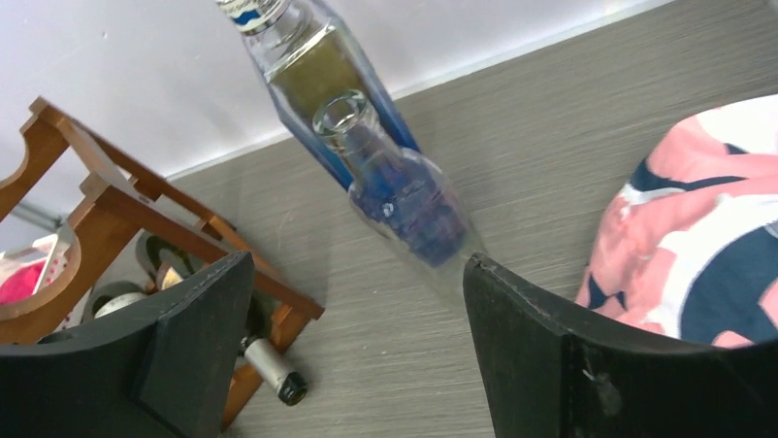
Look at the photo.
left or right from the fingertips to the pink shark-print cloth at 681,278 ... right
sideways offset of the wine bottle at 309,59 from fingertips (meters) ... left 0.025
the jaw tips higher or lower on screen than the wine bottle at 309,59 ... lower
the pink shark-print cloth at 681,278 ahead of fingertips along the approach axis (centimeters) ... 4.1
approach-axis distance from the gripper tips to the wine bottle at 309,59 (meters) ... 0.119
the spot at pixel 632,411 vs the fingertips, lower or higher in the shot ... lower
